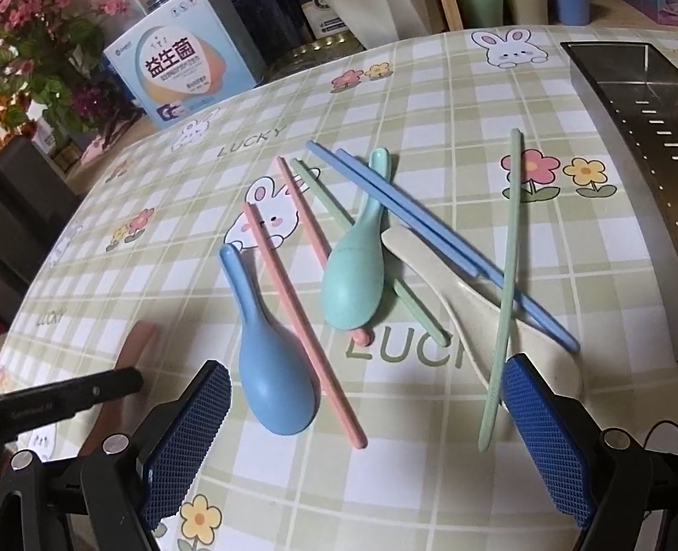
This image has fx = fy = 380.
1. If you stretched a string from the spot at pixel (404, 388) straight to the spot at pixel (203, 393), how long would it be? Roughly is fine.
106 mm
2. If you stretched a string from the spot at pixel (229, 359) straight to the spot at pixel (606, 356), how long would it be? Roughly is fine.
209 mm
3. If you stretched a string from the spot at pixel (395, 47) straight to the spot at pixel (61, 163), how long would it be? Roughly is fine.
1278 mm
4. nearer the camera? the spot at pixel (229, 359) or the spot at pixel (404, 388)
The spot at pixel (404, 388)
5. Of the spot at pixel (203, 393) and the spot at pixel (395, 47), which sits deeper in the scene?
The spot at pixel (395, 47)
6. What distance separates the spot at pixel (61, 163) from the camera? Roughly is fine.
1057 mm
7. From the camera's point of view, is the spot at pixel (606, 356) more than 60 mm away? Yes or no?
Yes
